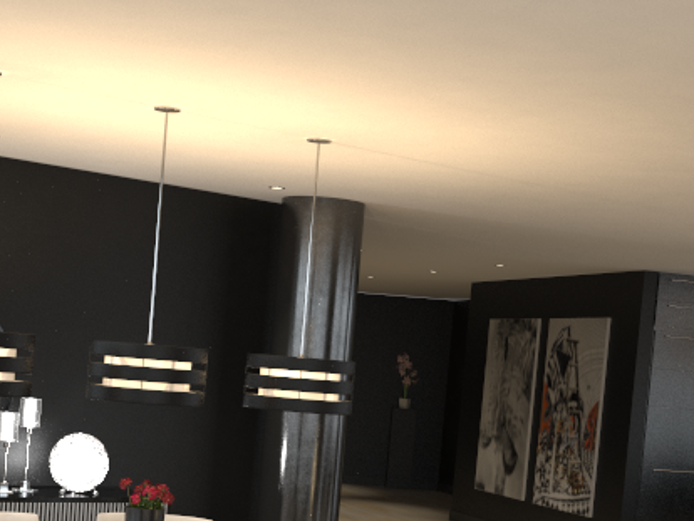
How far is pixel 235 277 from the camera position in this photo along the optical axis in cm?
1002

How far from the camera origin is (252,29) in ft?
16.5

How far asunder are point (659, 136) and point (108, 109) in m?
2.46

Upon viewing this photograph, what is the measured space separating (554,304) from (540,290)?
0.35 metres

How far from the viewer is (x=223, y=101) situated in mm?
6451

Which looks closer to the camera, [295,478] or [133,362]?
[133,362]

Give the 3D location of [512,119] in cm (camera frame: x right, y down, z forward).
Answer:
(69, -58, 639)

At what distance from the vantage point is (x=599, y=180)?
8006 mm

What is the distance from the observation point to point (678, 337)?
13.6m

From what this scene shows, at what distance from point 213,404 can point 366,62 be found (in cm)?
484

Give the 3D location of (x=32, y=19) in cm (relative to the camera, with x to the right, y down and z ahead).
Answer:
(-107, -81, 512)

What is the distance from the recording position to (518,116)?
248 inches

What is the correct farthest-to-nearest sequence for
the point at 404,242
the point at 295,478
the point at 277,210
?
the point at 404,242 > the point at 277,210 > the point at 295,478

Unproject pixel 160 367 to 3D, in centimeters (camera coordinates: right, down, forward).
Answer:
(-82, 47, 647)

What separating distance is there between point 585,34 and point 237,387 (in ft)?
18.6

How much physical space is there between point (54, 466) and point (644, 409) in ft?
21.6

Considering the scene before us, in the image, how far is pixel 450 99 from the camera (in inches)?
238

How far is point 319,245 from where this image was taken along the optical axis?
9.69m

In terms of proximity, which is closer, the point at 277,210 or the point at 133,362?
the point at 133,362

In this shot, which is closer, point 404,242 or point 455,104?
point 455,104

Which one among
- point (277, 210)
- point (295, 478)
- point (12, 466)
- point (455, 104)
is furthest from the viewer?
point (277, 210)

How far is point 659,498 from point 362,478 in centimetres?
809

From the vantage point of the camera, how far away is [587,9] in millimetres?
4480
